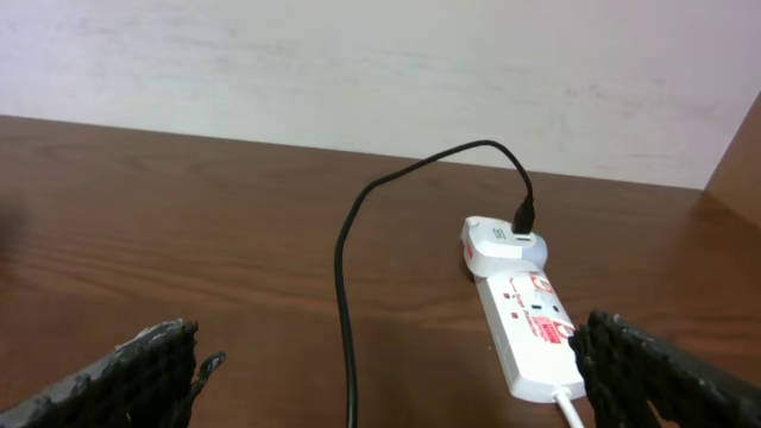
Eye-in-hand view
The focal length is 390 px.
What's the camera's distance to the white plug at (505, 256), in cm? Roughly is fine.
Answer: ~34 centimeters.
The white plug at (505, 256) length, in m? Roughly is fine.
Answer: ~0.16 meters.
